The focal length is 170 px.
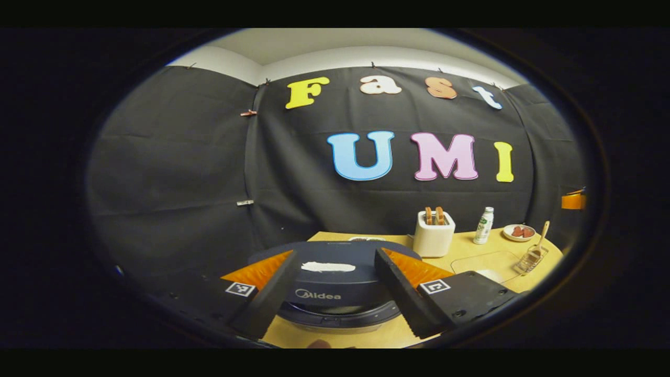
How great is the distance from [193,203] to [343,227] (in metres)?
0.822

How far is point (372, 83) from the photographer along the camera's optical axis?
0.763 metres

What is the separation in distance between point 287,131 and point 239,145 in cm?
32.9

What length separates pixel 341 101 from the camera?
822mm

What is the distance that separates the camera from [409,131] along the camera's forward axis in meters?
0.747

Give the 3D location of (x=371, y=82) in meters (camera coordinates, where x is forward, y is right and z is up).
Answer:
(0.764, 0.210, 0.702)

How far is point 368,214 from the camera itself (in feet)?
2.784

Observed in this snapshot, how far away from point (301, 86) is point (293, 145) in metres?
0.466

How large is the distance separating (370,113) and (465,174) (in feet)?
2.020

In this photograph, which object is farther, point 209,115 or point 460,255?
point 209,115

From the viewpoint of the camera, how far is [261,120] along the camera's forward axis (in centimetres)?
94.6

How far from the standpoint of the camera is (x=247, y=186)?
969mm

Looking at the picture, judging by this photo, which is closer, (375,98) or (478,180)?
(478,180)

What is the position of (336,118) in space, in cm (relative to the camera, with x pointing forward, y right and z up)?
(83.7, 0.7, 44.3)

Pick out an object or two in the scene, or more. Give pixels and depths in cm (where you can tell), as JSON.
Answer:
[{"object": "white toaster", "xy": [433, 234], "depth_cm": 47.0}, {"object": "wooden spoon", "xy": [542, 238]}, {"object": "clear container", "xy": [484, 264]}, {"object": "small bottle", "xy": [484, 225]}, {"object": "rice cooker", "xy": [335, 285]}, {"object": "wire chopstick holder", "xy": [531, 258]}]

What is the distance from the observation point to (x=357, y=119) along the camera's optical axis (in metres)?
0.809

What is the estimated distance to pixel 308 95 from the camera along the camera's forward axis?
86.4cm

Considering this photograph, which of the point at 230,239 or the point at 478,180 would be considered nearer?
the point at 478,180
